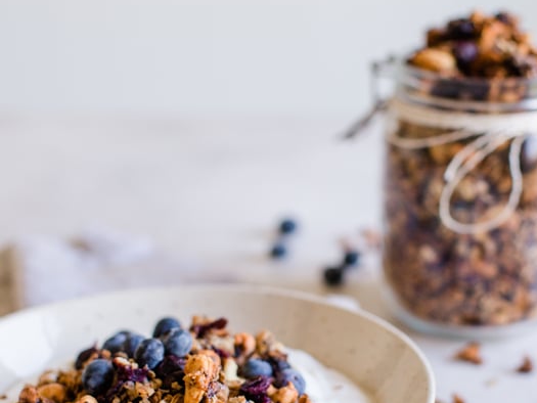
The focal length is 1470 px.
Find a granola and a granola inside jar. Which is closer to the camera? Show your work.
Granola: at (172, 402), depth ≈ 56.3 cm
Granola inside jar: at (478, 176), depth ≈ 70.9 cm
Comparison: 56.3 < 70.9
Closer to the camera: granola
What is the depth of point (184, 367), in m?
0.576
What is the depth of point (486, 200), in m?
0.709
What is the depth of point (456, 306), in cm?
73.5
